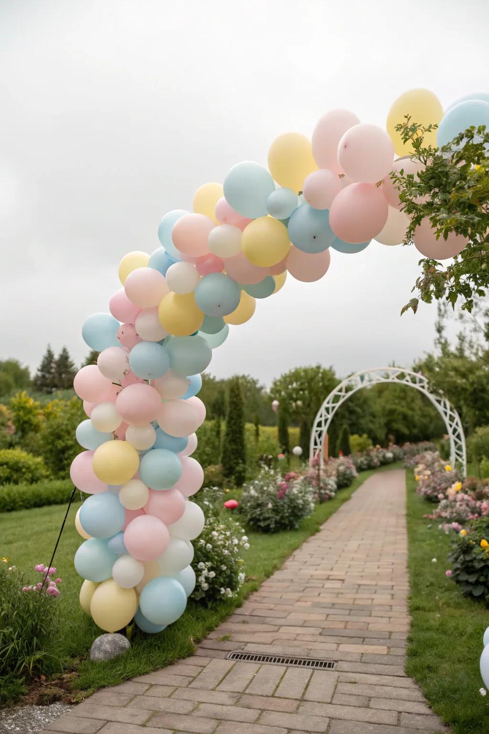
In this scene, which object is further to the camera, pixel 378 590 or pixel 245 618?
pixel 378 590

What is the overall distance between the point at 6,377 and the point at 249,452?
32.8m

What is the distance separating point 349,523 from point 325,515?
0.80m

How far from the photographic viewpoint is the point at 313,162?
3531 mm

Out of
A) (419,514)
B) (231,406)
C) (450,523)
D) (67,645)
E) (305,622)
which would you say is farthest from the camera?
(231,406)

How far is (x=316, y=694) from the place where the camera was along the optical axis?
355cm

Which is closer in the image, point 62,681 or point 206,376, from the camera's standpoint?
point 62,681

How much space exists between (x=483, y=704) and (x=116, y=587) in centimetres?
247

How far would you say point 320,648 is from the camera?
14.3ft

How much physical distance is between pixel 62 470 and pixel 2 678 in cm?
1002

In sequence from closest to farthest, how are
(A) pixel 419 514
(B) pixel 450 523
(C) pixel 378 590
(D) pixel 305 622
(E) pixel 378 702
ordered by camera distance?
1. (E) pixel 378 702
2. (D) pixel 305 622
3. (C) pixel 378 590
4. (B) pixel 450 523
5. (A) pixel 419 514

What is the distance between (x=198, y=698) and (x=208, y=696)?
70 millimetres

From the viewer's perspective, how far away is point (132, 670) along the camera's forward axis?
3.75m

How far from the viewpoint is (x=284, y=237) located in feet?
11.5

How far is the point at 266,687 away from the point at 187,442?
1.83 metres

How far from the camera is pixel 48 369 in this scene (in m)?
44.2

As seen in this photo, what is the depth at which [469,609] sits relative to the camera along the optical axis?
513 cm

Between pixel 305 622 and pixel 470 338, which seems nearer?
pixel 305 622

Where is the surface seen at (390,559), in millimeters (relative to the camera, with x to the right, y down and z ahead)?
(1999, 2640, 7586)

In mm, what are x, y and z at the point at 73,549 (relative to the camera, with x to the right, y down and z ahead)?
(-2325, 2481, 7520)

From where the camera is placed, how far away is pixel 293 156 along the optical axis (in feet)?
11.3

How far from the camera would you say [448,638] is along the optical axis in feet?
14.3

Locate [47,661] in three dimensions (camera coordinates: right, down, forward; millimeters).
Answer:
(-1319, 1977, 3717)
